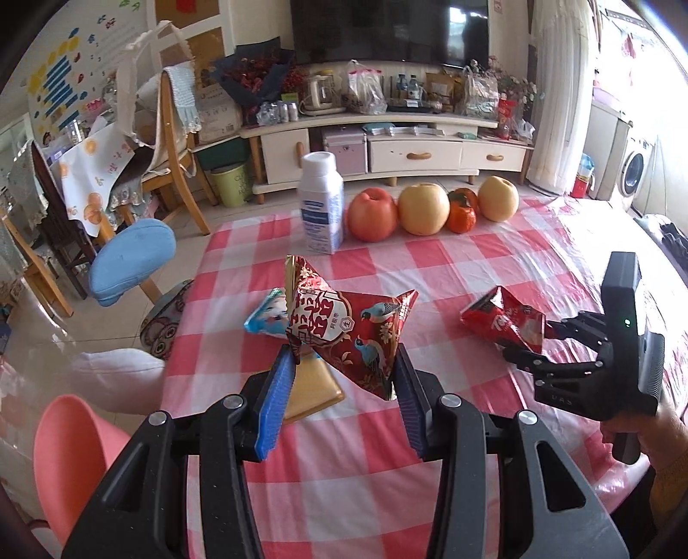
### What's the camera's distance to the surface at (163, 191), in mm? Return JSON.
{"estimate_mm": 1426}

### Depth of the surface at (156, 340) from the viewer, in mm? Return JSON.
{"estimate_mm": 496}

### Range to the surface at (556, 245), in mm? Return JSON.
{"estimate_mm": 363}

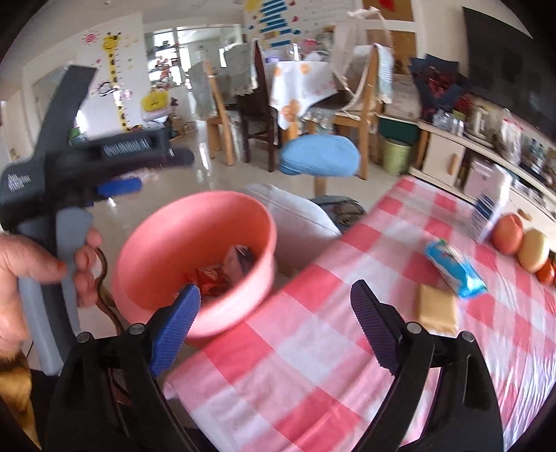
### What's the camera's distance to the surface at (237, 158), in mm? Return JSON.
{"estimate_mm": 1780}

### Depth of the surface at (417, 129) from the viewer, in mm? Return JSON.
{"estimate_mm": 1057}

### Range to the surface at (151, 223), in mm? Return JSON.
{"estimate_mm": 285}

